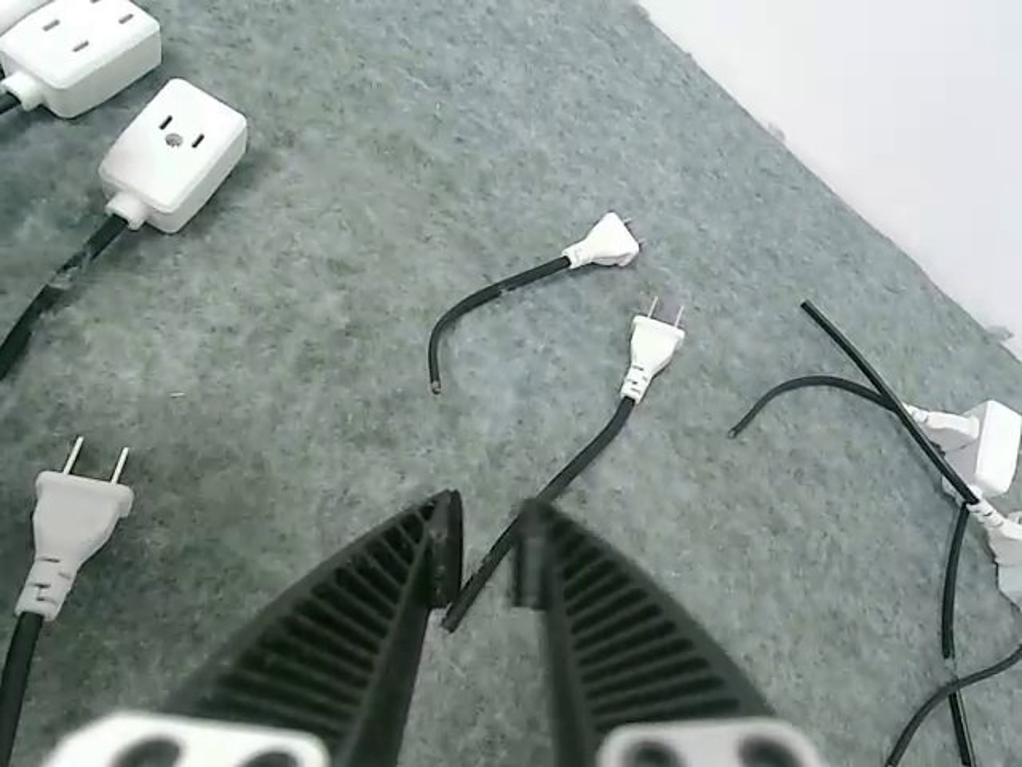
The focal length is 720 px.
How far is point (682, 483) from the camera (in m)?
0.304
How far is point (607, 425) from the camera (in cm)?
29.7
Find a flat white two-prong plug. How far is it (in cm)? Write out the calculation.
Pixel: (653, 345)
Edge pixels: (631, 347), (672, 355)
Apparent size = √((672 - 631)² + (355 - 347)²) = 42 px
True size ≈ 1.8 cm
Distance from the camera = focal length · true size / apparent size = 720 · 1.8 / 42 = 30.9 cm
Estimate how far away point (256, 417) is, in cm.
23.8
